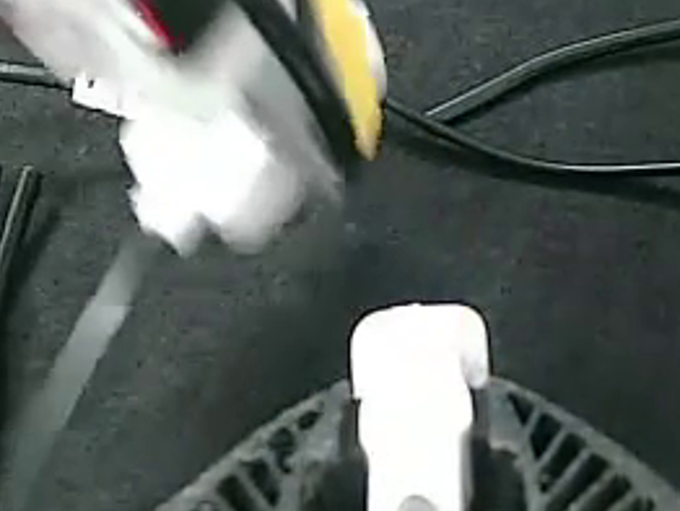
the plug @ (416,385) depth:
13cm
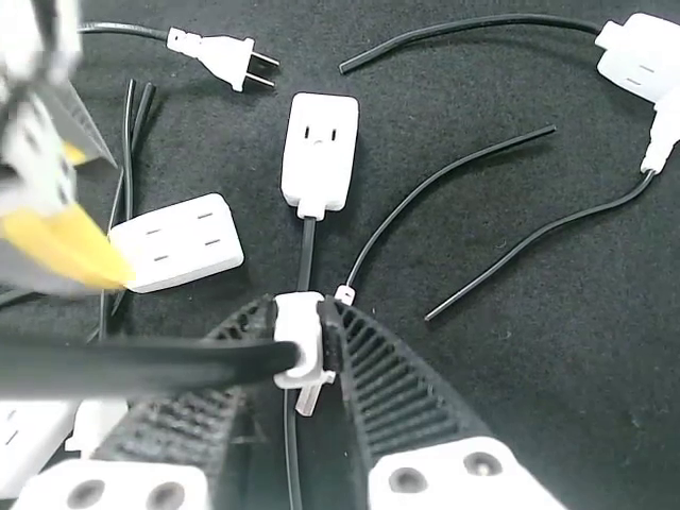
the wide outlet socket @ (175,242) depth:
19cm
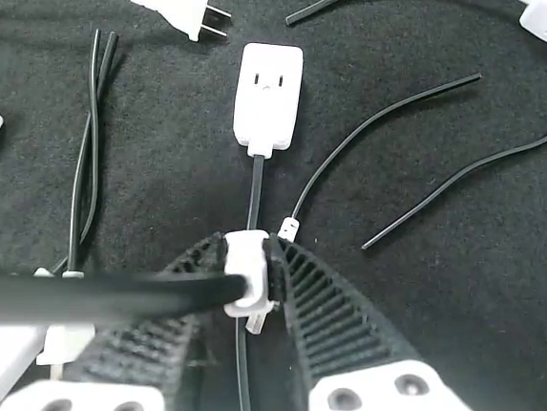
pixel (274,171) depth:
21cm
